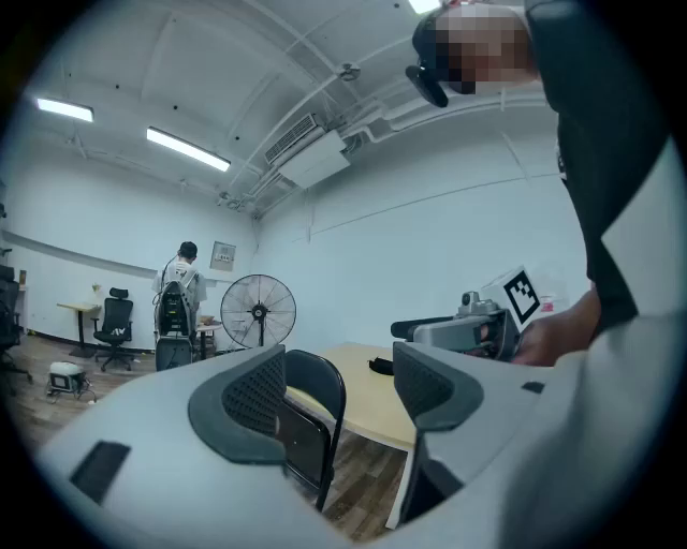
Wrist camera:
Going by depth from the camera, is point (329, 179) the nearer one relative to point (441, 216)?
no
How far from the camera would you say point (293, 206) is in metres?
The camera is separated from point (293, 206) by 2.9m.
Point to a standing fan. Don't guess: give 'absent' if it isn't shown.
(259, 312)
